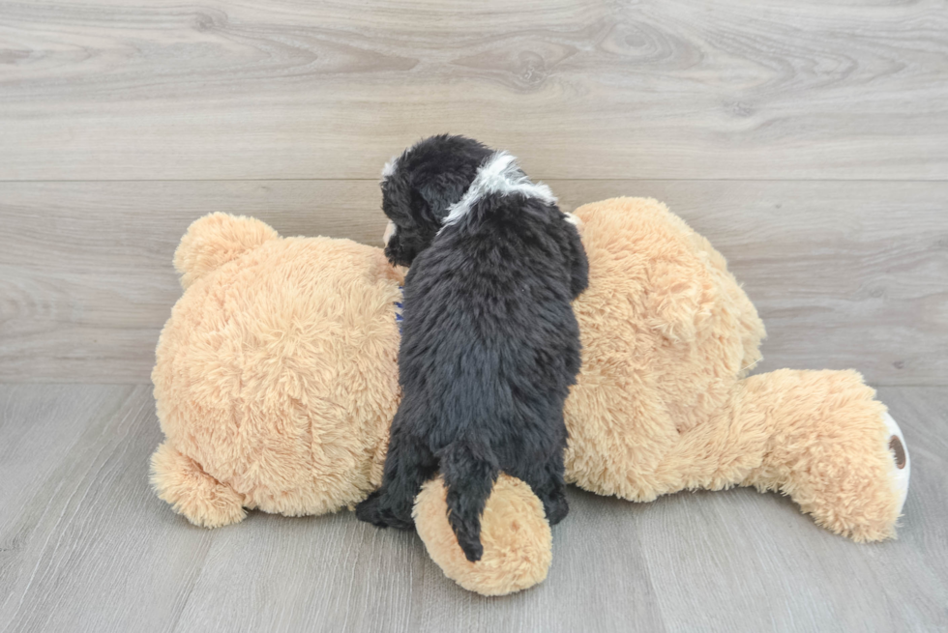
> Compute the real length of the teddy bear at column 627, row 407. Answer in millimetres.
roughly 706 mm
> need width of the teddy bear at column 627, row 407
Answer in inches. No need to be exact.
roughly 15 in
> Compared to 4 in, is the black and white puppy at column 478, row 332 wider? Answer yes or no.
yes
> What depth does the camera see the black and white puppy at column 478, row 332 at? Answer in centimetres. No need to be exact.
roughly 74 cm
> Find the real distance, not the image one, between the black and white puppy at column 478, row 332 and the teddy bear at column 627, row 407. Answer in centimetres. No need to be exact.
roughly 19 cm
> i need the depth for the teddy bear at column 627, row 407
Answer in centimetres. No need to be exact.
roughly 84 cm
